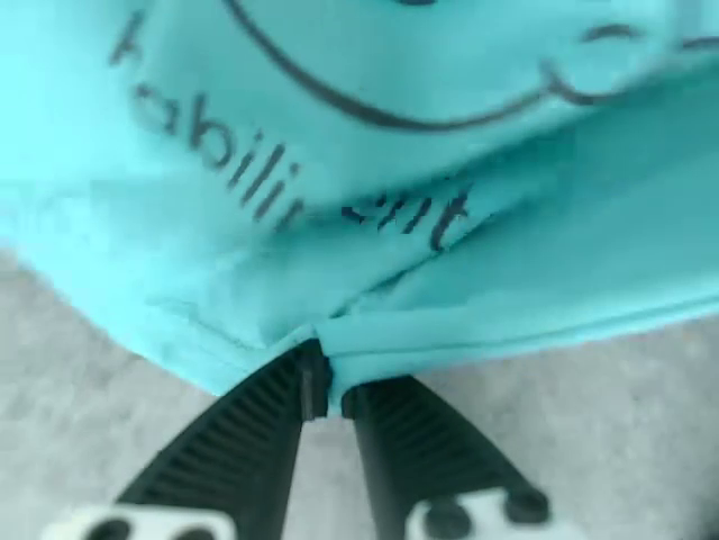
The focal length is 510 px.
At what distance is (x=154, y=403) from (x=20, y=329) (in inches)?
2.06

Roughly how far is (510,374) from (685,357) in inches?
2.51

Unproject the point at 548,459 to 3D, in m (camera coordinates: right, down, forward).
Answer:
(0.077, 0.076, 0.207)

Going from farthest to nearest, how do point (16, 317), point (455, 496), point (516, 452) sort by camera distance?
1. point (516, 452)
2. point (16, 317)
3. point (455, 496)

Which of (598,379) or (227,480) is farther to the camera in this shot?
(598,379)

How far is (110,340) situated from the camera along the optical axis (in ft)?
0.588

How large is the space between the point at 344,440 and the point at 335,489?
27 millimetres

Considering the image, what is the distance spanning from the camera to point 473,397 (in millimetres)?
193

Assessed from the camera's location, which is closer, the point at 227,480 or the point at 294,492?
the point at 227,480

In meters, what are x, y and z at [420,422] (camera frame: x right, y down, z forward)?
(0.012, 0.030, 0.100)

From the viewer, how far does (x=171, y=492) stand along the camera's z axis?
0.082 m

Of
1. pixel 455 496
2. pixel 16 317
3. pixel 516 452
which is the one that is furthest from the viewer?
pixel 516 452

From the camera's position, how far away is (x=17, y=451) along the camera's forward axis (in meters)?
0.201

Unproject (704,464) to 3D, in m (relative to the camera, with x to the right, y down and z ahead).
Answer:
(0.144, 0.080, 0.210)

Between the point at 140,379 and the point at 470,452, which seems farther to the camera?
the point at 140,379

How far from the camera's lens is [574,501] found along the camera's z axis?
21.8 cm

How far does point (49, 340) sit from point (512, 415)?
0.172 metres

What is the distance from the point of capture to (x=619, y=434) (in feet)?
0.663

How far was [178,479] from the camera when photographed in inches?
3.33

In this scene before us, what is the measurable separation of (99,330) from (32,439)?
62 millimetres

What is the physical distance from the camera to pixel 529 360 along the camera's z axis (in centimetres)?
18.6

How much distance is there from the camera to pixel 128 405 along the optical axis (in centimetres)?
19.2

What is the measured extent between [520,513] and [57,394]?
17.8 cm
